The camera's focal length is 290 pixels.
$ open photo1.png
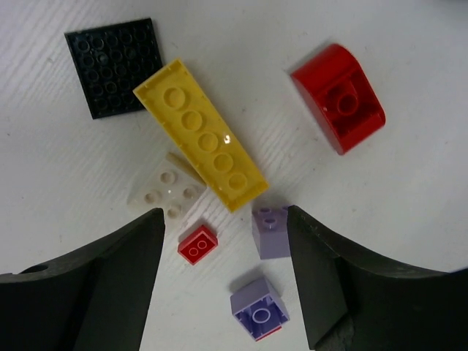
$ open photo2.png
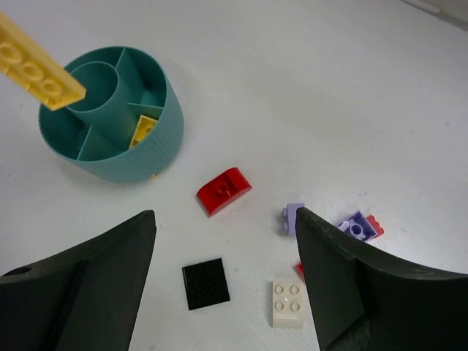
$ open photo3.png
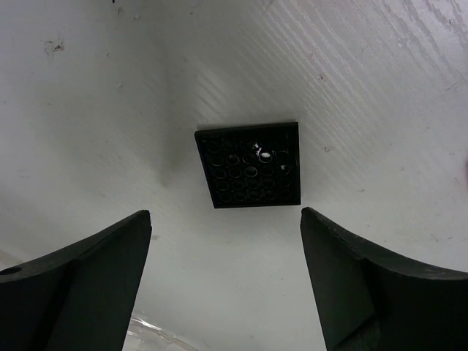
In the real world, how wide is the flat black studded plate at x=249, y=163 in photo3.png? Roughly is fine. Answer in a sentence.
From the image, the width of the flat black studded plate at x=249, y=163 in photo3.png is estimated at 0.05 m.
